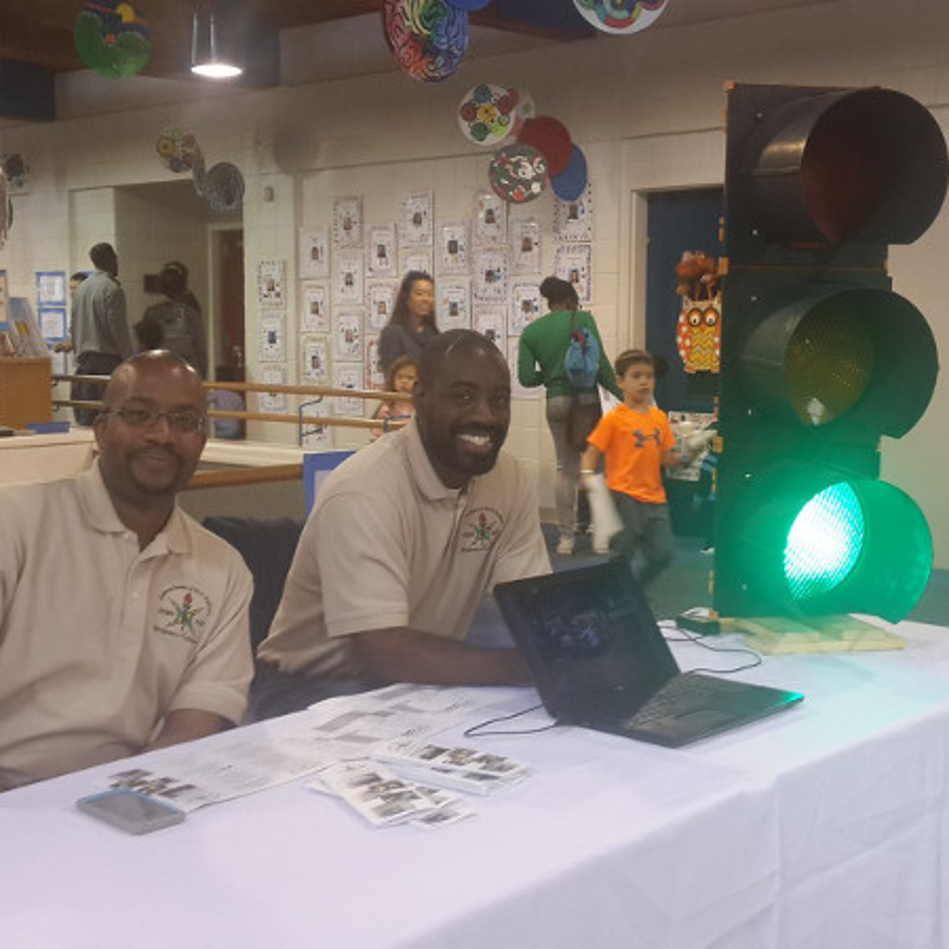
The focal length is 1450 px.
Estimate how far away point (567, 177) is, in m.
9.13
